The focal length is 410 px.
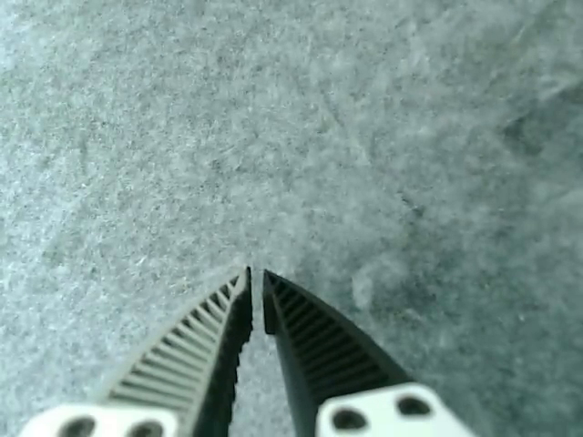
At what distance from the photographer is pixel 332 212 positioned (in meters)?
0.153

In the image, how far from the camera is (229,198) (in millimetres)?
164

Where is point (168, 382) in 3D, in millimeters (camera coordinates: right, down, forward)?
(-25, 33, 85)

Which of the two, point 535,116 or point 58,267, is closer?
point 535,116

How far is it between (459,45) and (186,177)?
11.9cm

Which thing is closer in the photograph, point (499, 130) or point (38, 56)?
point (499, 130)

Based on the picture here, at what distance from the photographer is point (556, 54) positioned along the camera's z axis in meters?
0.147

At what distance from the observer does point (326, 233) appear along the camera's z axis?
152 millimetres

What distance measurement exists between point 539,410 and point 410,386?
0.076 meters

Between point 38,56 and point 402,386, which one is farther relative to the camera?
point 38,56

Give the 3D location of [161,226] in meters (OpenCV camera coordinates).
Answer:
(-0.053, 0.002, 0.168)

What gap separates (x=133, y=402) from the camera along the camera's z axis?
80mm

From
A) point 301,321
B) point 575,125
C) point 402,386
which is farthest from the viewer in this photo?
point 575,125

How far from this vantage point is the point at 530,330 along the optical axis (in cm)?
13.0

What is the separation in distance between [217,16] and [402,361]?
0.534 feet

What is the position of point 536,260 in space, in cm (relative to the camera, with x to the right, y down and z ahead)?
(8.0, 1.3, 13.4)

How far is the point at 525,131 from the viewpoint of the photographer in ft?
0.470

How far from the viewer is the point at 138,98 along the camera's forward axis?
186 mm

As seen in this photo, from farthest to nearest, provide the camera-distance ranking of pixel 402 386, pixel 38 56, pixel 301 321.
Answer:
pixel 38 56, pixel 301 321, pixel 402 386

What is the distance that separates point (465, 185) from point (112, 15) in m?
0.181

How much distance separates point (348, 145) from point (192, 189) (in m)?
0.065

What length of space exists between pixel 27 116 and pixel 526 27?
0.722 feet

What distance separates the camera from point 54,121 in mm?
194
